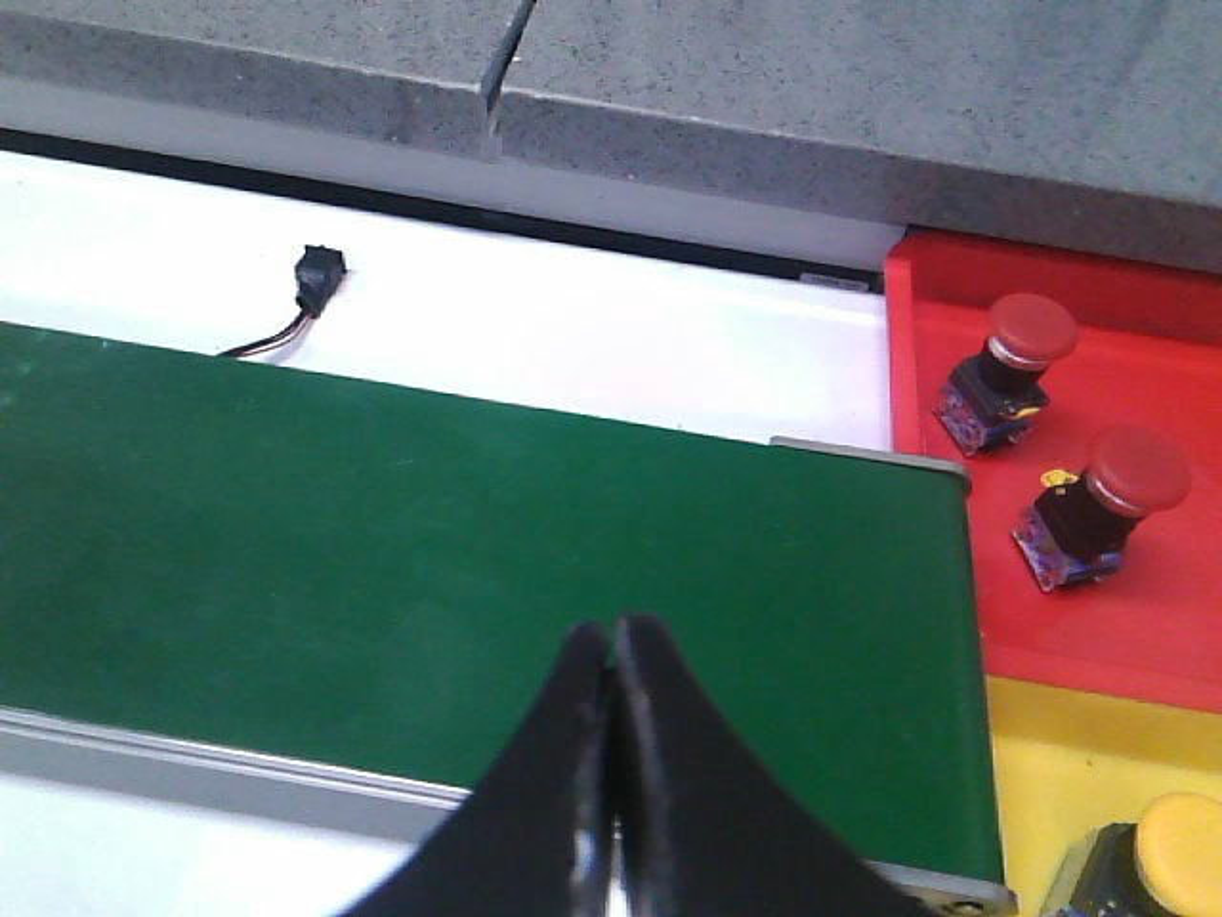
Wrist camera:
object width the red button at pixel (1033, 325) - 0.034m
